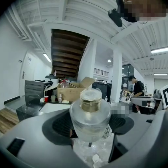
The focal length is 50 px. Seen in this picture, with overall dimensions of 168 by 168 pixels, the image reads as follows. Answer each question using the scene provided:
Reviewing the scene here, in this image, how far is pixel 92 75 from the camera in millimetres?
1265

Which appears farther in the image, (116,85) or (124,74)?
(124,74)

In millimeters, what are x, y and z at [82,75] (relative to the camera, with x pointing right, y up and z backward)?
(-63, 362, -1973)

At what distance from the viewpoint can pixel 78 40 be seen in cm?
142.6

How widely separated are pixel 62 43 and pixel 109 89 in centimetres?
245.2

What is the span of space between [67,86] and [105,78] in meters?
7.032

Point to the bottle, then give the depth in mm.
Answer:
(90, 115), 73 mm

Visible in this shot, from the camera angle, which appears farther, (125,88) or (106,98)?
(125,88)

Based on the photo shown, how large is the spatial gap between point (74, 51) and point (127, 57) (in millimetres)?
2415

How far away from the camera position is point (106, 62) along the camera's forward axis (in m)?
6.158

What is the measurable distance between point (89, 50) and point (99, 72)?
220.74 inches

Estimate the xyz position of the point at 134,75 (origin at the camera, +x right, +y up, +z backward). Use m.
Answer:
(5.873, 1.086, -3.973)

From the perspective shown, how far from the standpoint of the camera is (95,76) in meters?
6.638

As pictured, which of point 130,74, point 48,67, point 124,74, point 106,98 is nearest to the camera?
point 106,98

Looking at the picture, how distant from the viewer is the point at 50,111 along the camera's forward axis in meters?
0.526

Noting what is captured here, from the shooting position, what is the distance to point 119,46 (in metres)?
1.319

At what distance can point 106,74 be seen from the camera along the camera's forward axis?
705.1 centimetres

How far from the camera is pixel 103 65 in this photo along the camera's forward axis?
22.401ft
